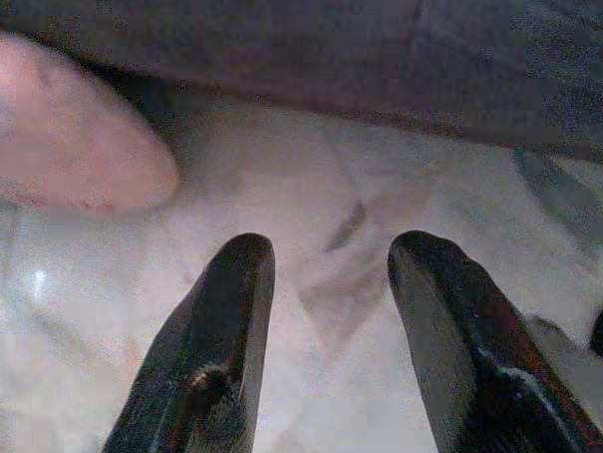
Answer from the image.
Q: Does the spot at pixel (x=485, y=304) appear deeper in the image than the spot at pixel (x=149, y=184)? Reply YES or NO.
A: NO
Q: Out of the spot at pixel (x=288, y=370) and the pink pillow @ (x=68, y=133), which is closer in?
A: The pink pillow @ (x=68, y=133)
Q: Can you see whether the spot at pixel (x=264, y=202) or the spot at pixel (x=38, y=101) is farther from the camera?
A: The spot at pixel (x=264, y=202)
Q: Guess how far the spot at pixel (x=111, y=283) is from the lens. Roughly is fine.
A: About 28 in
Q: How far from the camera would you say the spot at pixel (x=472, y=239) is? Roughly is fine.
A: About 25 in
